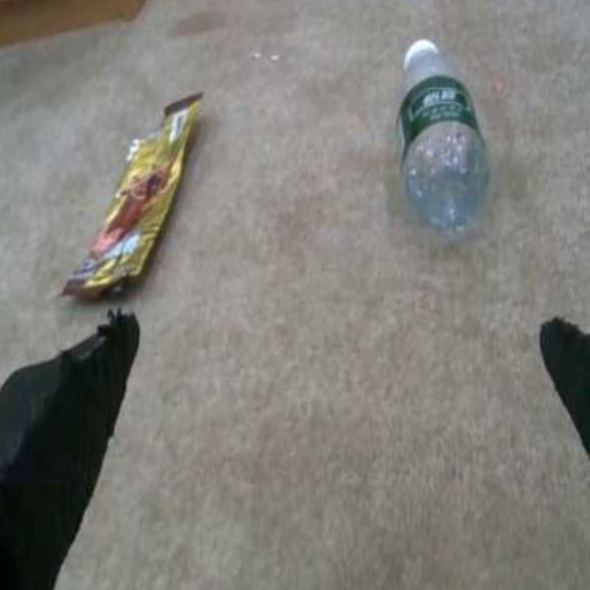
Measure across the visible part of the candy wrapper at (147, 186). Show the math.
Actual size ≈ 20.5 cm
Endpoints: (97, 295), (189, 96)
Size in the image = √((189 - 97)² + (295 - 96)²) = 219 px
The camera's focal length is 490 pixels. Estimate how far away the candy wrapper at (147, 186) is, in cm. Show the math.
Depth = focal length × actual size / size in the image = 490 × 20.5 / 219 = 45.9 cm
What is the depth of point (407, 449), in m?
0.27
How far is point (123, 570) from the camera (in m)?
0.27
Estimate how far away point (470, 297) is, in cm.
32.0
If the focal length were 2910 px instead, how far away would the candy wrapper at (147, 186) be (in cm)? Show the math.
Depth = focal length × actual size / size in the image = 2910 × 20.5 / 219 = 272.4 cm
